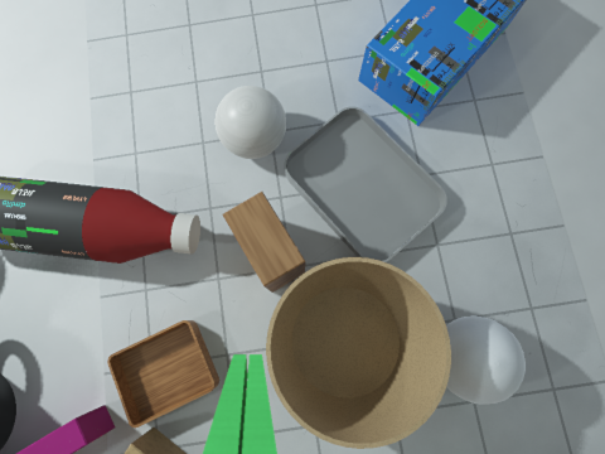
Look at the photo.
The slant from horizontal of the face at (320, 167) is 0°.
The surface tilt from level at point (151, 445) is 90°.
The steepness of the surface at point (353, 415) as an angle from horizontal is 78°.
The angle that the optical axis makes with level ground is 78°.
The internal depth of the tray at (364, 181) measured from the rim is 1.2 cm.
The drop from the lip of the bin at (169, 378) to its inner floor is 1.7 cm.
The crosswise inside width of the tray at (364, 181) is 8.2 cm.
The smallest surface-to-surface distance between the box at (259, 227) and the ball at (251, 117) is 4.4 cm.
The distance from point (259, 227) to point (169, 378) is 14.6 cm.
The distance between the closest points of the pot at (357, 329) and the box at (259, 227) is 0.6 cm.
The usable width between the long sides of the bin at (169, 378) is 5.2 cm.
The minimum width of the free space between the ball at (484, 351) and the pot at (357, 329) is 0.9 cm.
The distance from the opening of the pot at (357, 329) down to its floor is 7.1 cm.
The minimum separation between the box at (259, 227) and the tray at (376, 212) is 3.1 cm.
